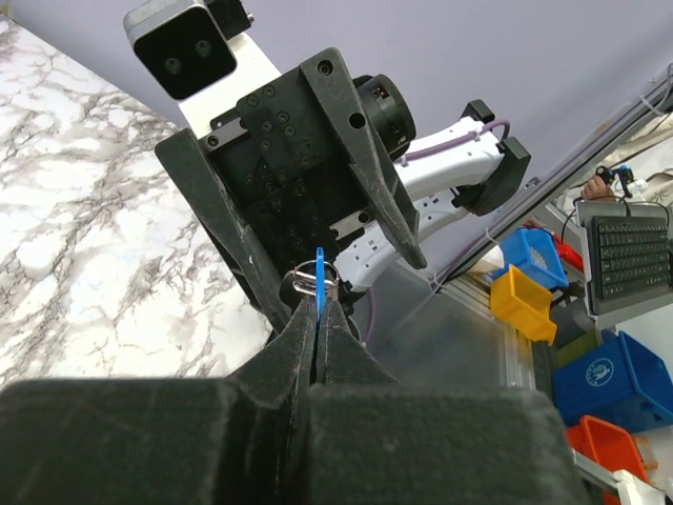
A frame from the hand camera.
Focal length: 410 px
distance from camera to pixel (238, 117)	218mm.
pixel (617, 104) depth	648mm.
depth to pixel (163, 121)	817mm.
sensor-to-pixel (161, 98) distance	831mm.
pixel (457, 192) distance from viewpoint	509mm.
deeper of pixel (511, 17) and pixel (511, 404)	Pixel (511, 17).
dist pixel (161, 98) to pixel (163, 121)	55mm.
